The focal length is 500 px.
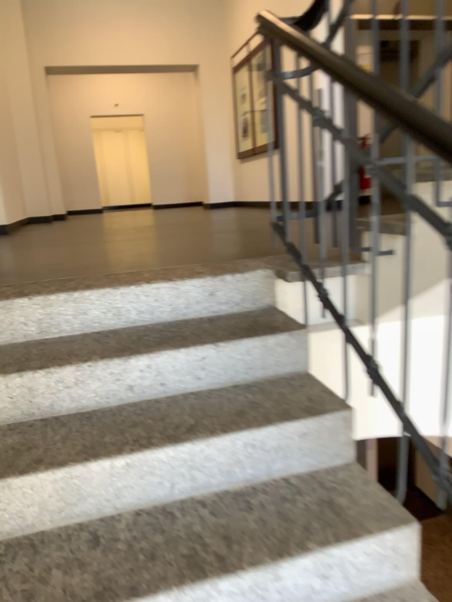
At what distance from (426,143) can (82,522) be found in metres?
1.23

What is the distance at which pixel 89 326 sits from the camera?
177 cm

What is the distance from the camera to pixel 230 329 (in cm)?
172

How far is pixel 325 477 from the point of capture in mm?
1387

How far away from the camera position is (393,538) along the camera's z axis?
1.16m

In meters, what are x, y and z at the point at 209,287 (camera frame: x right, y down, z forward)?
(-0.06, -0.03, 1.87)

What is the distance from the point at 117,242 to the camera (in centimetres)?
311

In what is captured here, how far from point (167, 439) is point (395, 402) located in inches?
24.0

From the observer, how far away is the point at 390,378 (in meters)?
1.80

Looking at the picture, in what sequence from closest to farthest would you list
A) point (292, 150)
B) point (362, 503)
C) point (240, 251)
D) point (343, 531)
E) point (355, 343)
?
point (343, 531) < point (362, 503) < point (355, 343) < point (292, 150) < point (240, 251)

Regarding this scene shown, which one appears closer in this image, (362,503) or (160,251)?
(362,503)

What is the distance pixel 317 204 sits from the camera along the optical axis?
1.78 meters

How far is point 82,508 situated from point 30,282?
0.99 metres

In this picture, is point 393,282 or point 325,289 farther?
point 325,289

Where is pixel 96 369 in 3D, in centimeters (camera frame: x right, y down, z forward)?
(-39, 23, 150)

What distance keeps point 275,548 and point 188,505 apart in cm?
28

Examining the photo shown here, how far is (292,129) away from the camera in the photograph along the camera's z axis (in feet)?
6.20

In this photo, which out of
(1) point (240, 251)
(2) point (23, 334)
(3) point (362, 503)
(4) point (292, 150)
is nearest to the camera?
(3) point (362, 503)

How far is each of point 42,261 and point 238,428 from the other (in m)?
1.57

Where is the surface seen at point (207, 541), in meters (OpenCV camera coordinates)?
(-0.04, 0.58, 1.16)

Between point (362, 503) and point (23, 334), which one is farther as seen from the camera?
point (23, 334)

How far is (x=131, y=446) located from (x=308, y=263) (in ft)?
3.01

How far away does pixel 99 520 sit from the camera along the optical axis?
1274 mm
